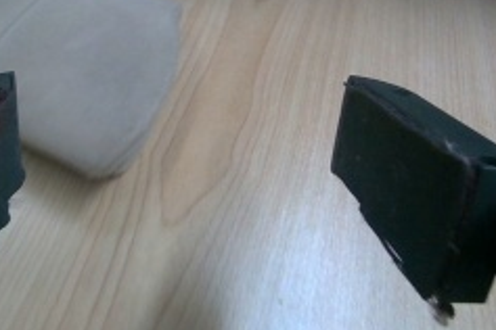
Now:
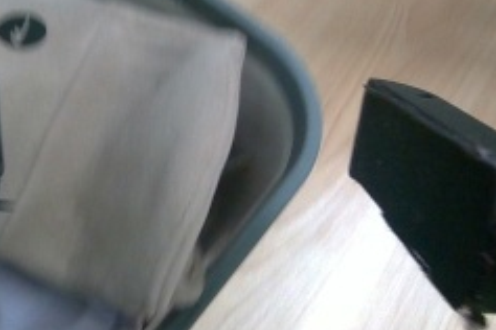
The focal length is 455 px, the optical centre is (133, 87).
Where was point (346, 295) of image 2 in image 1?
out of view
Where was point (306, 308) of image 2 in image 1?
out of view
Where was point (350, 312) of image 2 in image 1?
out of view
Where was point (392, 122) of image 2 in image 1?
on the gripper
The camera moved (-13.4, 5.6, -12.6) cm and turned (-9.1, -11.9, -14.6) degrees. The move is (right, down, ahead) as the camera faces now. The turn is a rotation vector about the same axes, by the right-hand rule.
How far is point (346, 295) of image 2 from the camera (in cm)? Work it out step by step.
Match in image 1: out of view, so can't triangulate
Estimated depth ≈ 19.0 cm
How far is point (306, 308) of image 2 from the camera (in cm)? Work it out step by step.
Match in image 1: out of view, so can't triangulate
Estimated depth ≈ 18.6 cm
